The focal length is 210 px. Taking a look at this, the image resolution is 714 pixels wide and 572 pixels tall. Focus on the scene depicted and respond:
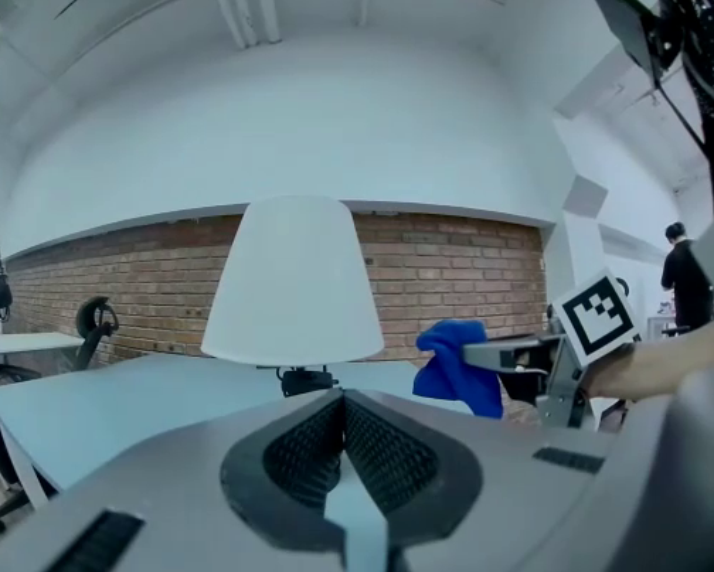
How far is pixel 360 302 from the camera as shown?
218 millimetres

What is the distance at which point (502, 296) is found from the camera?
102.4cm

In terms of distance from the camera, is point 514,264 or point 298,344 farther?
point 514,264

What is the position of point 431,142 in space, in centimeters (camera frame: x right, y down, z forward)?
(37.5, -70.4, 91.1)

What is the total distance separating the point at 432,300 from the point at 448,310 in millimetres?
94

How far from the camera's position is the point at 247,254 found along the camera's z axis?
195 millimetres

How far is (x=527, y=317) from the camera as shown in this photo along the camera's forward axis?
1034mm

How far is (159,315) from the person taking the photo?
829mm

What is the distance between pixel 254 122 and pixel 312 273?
3.685ft

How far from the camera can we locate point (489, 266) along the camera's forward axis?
3.379 feet

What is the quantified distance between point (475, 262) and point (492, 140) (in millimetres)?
712

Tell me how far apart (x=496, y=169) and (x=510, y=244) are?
415mm

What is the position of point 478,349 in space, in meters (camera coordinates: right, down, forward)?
(0.145, 0.075, 0.235)

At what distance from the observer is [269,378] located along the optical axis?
667mm

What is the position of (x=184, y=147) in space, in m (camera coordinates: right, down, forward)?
(-0.876, -0.717, 0.785)

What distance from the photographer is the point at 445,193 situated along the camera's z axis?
2.916ft

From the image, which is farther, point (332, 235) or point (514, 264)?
point (514, 264)

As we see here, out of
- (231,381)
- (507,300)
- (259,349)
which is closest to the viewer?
(259,349)

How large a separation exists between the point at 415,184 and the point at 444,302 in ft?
1.818

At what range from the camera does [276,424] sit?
0.234 ft

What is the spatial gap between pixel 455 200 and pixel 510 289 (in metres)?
0.577

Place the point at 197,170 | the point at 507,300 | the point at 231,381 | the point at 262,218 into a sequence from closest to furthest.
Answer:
1. the point at 262,218
2. the point at 231,381
3. the point at 197,170
4. the point at 507,300

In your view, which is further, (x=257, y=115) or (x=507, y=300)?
(x=507, y=300)
